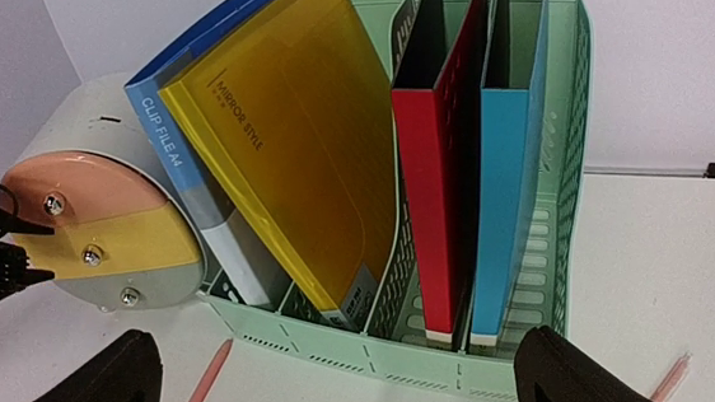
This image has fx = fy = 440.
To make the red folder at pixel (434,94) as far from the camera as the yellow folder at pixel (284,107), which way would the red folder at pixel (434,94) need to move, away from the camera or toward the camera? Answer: away from the camera
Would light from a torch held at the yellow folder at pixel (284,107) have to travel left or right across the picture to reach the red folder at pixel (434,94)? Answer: right
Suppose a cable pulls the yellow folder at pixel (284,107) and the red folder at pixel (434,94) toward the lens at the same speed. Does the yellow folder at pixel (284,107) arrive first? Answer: no
